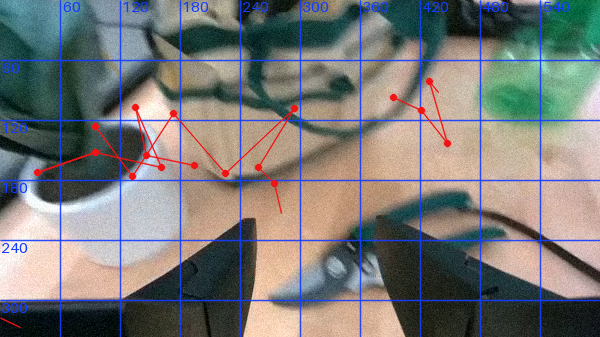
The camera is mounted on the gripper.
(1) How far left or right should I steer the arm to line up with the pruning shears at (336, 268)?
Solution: 2.6 centimetres to the right
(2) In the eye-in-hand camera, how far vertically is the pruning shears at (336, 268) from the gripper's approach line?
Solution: 8.2 centimetres down
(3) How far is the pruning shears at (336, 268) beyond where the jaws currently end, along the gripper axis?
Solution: 8.7 centimetres
